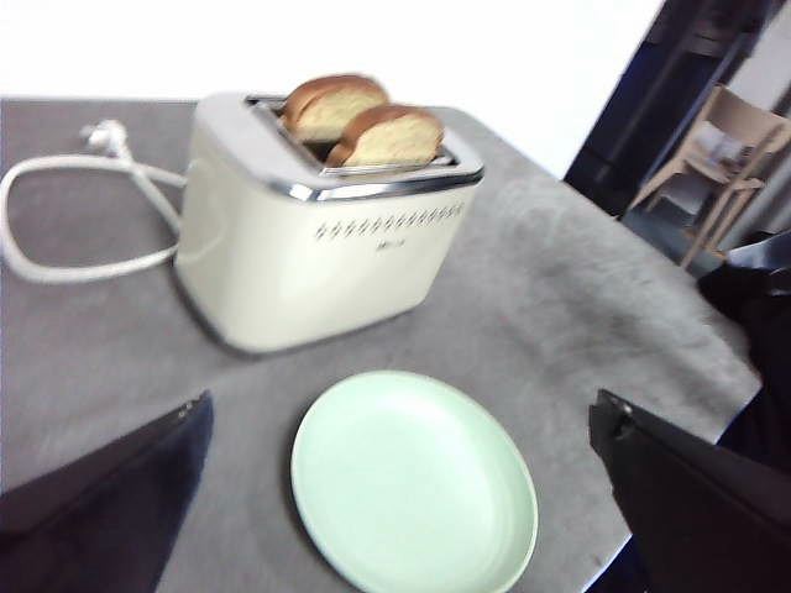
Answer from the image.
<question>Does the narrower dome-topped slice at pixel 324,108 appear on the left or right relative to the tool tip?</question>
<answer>The narrower dome-topped slice at pixel 324,108? left.</answer>
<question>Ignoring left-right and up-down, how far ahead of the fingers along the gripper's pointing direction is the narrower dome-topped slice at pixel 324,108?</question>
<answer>About 35.9 centimetres, forward only.</answer>
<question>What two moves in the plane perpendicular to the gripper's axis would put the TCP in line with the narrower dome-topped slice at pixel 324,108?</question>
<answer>Shift 6.4 centimetres left and 5.6 centimetres up.</answer>
